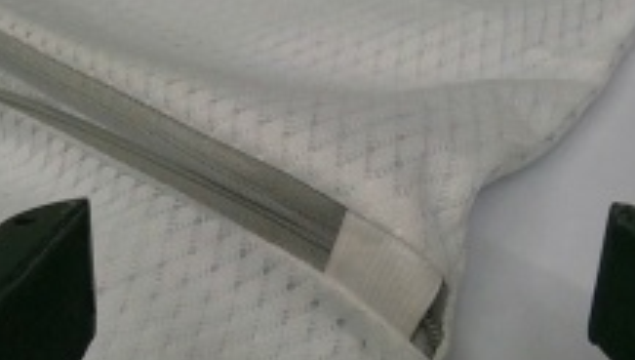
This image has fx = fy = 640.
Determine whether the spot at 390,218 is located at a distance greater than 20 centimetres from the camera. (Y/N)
N
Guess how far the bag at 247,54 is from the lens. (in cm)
19.6
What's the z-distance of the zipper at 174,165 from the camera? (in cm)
15.4
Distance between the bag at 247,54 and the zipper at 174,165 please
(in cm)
5.7
